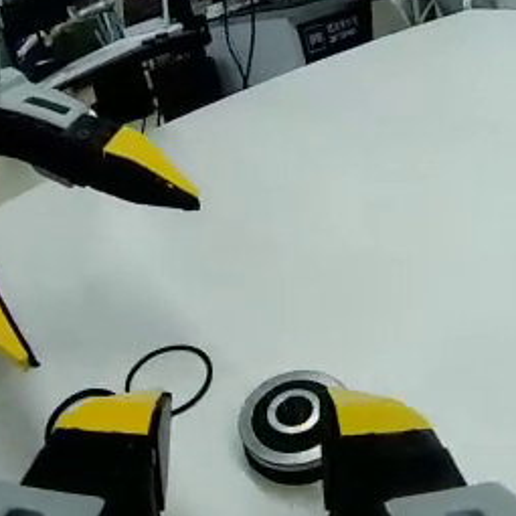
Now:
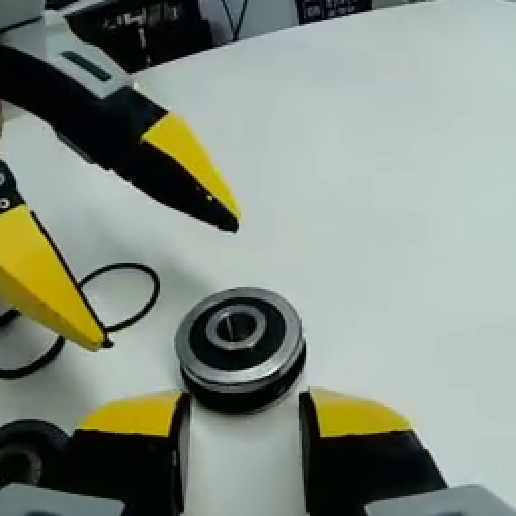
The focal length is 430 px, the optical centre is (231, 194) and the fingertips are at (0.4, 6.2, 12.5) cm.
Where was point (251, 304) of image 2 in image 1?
[306, 387]
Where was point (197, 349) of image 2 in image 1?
[259, 433]
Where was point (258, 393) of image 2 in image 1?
[313, 470]
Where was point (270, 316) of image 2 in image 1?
[321, 396]
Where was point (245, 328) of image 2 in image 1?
[302, 413]
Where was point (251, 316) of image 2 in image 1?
[307, 400]
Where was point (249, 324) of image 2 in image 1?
[306, 409]
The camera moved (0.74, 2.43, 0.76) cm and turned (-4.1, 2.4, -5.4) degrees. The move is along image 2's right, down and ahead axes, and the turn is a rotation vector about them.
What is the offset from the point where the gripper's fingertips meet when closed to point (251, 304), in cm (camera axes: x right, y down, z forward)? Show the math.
Match in image 1: (306, 387)
Lens distortion: too large to triangulate
Estimated depth ≈ 14.3 cm
Right of the camera = (x − centre x) × depth / focal length = (251 − 231) × 14.3 / 430 = 0.7 cm
Down from the camera = (y − centre y) × depth / focal length = (304 − 194) × 14.3 / 430 = 3.7 cm
Offset = (right, down, depth) − fingertips = (0.7, 3.7, 14.3) − (0.4, 6.2, 12.5) = (0.3, -2.5, 1.8) cm
Is that point where the fingertips would close? no
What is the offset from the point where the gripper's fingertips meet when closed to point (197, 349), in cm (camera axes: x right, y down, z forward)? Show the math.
Match in image 1: (259, 433)
Lens distortion: too large to triangulate
Estimated depth ≈ 13.1 cm
Right of the camera ≈ -1.1 cm
Down from the camera ≈ 5.0 cm
Offset = (right, down, depth) − fingertips = (-1.1, 5.0, 13.1) − (0.4, 6.2, 12.5) = (-1.5, -1.2, 0.6) cm
Is that point where the fingertips would close? maybe
